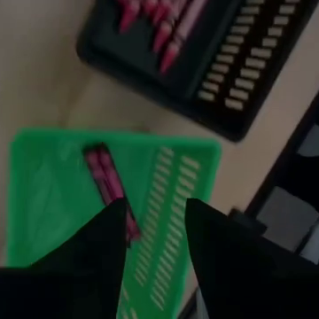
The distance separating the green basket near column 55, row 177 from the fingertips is ten centimetres.
